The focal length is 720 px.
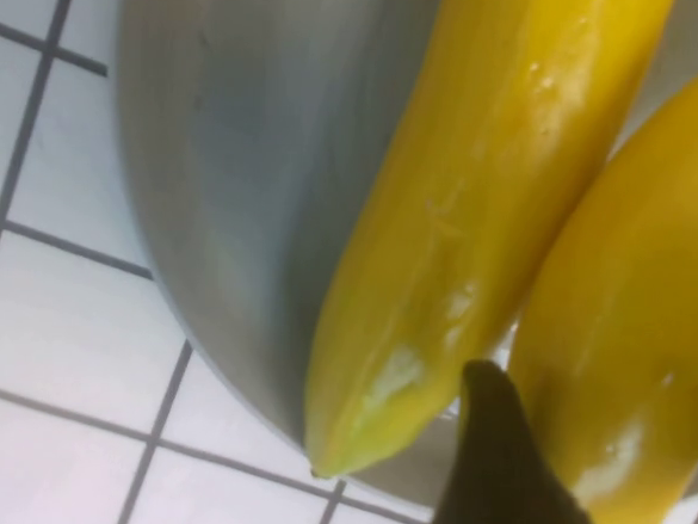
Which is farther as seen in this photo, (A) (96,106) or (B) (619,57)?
(A) (96,106)

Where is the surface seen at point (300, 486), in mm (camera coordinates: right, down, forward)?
(-13, 58, 187)

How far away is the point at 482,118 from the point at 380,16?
5.2 centimetres

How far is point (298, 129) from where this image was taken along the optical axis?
163 millimetres

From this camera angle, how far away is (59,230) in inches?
6.60

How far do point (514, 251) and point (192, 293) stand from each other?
7.0 centimetres

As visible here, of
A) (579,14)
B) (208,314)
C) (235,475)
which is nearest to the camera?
(579,14)

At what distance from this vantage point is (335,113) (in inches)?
6.42

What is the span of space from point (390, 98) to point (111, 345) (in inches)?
3.46

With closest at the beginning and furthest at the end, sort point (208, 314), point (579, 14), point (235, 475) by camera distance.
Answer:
point (579, 14) → point (208, 314) → point (235, 475)

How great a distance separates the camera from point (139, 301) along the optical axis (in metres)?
0.173

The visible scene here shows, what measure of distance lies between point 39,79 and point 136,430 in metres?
0.085

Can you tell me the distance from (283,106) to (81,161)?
0.047 m

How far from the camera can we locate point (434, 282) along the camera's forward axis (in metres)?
0.126

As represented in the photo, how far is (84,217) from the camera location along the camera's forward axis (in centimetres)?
16.7

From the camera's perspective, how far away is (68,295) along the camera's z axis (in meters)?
0.171

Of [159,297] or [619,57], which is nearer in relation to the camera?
[619,57]

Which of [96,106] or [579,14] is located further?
[96,106]

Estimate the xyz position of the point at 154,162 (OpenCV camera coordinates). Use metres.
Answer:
(-0.040, -0.021, 0.152)

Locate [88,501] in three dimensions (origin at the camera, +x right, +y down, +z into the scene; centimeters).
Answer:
(-6.6, 6.1, 18.4)

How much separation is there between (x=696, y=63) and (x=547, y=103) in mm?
70

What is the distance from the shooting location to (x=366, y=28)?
159 millimetres

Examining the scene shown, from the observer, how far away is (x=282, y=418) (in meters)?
0.164
